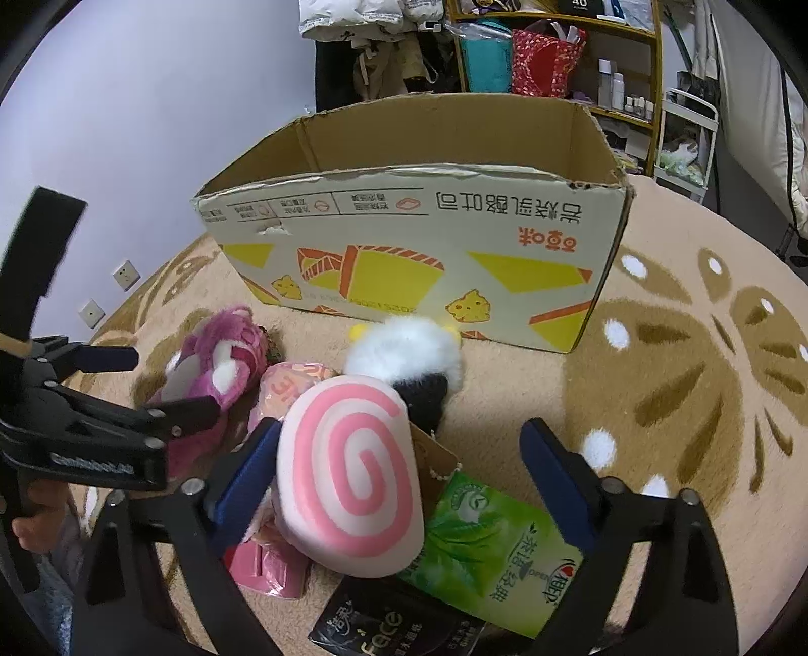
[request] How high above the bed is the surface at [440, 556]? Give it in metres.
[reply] 0.028
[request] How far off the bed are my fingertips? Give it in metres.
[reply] 0.033
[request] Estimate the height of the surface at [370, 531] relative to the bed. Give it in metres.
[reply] 0.048
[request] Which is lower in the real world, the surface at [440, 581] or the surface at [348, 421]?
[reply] surface at [440, 581]
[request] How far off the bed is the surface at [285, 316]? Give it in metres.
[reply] 0.000
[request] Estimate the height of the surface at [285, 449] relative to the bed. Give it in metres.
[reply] 0.065
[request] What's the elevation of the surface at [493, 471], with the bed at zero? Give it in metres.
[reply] 0.000
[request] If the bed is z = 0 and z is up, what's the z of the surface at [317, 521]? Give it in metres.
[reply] 0.059
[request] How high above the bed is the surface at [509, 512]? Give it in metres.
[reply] 0.028
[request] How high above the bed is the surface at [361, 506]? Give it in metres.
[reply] 0.051
